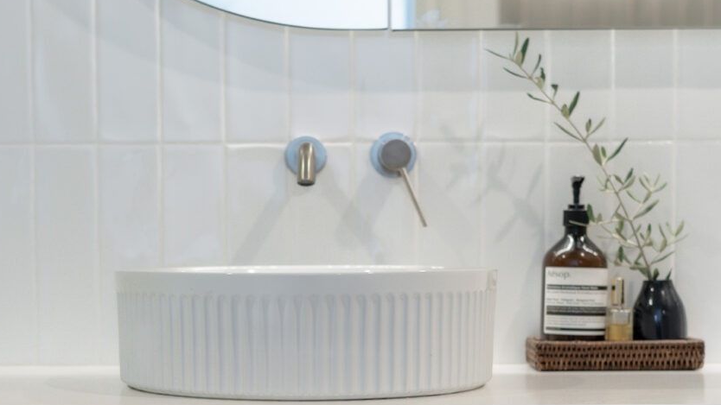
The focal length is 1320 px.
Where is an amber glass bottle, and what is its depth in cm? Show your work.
Position in the image: (574, 281)
Edge pixels: (572, 338), (577, 176)
Size in pixels = √((577 - 572)² + (338 - 176)²) = 162 px
True size ≈ 19.5 cm
Distance = focal length × true size / size in pixels = 1320 × 19.5 / 162 = 158.9 cm
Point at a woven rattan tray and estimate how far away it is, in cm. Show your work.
Position in the image: (615, 355)
Edge pixels: (527, 355), (705, 355)
Size in pixels = 705 - 527 = 178 px
True size ≈ 21.0 cm
Distance = focal length × true size / size in pixels = 1320 × 21.0 / 178 = 155.7 cm
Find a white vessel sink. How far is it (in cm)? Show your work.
Position in the image: (305, 330)
Edge pixels: (119, 332), (491, 330)
Size in pixels = √((491 - 119)² + (332 - 330)²) = 372 px
True size ≈ 38.2 cm
Distance = focal length × true size / size in pixels = 1320 × 38.2 / 372 = 135.5 cm
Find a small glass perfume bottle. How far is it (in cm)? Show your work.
Position in the image: (618, 313)
Edge pixels: (617, 278), (618, 339)
Size in pixels = √((618 - 617)² + (339 - 278)²) = 61 px
True size ≈ 7.5 cm
Distance = focal length × true size / size in pixels = 1320 × 7.5 / 61 = 162.3 cm
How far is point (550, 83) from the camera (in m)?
1.639
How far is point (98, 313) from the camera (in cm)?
163.8
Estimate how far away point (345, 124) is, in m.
1.636
